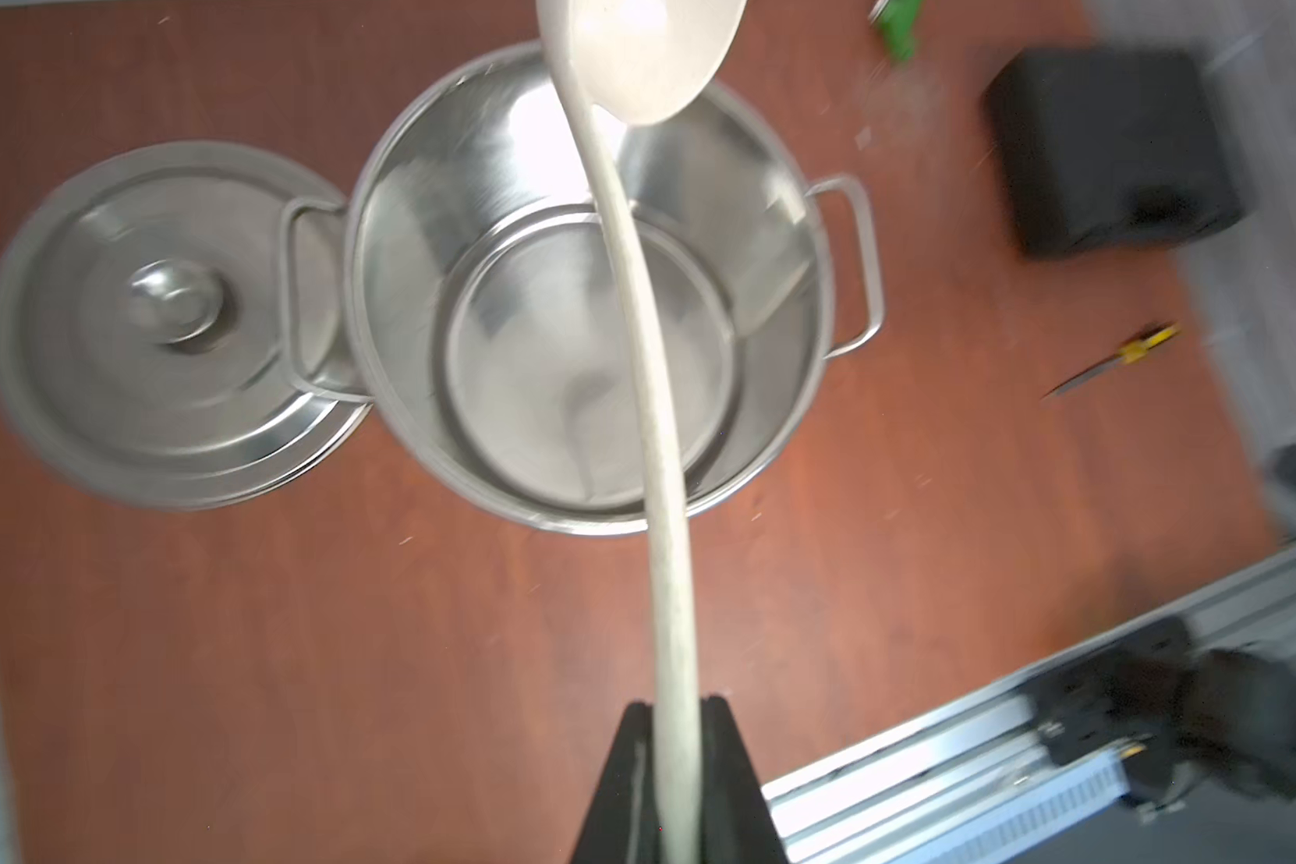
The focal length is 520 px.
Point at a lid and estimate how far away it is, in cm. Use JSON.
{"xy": [141, 385], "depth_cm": 37.4}
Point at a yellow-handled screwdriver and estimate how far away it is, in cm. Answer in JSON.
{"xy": [1155, 333], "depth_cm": 55.9}
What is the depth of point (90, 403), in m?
0.368
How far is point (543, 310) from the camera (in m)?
0.431
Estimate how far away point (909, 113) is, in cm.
53.7
